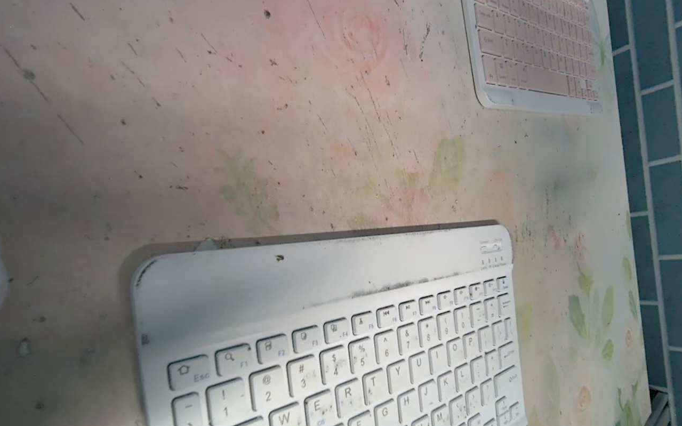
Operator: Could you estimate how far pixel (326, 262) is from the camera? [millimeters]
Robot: Somewhere near 171 millimeters.
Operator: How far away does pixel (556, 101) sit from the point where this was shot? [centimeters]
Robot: Its depth is about 34.4 centimeters.
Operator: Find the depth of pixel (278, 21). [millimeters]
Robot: About 173 millimeters.
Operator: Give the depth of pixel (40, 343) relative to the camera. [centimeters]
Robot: Estimated at 10.9 centimeters.
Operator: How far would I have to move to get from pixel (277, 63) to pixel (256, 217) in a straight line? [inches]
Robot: About 2.6 inches apart.
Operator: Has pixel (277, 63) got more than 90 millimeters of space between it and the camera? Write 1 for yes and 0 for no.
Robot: 1
